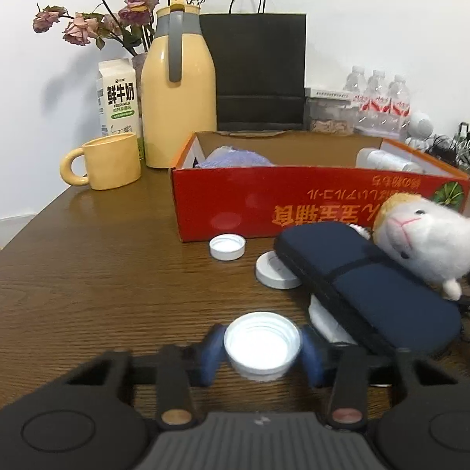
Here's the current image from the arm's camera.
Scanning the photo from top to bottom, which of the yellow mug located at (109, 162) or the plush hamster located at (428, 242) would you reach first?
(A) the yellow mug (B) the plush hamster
A
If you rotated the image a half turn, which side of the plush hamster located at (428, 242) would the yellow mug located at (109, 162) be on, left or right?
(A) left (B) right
B
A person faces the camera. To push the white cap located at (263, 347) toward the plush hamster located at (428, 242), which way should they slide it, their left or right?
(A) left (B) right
A
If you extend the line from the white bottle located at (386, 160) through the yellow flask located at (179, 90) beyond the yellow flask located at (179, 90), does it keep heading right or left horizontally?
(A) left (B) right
A
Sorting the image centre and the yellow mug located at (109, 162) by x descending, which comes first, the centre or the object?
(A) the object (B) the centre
B
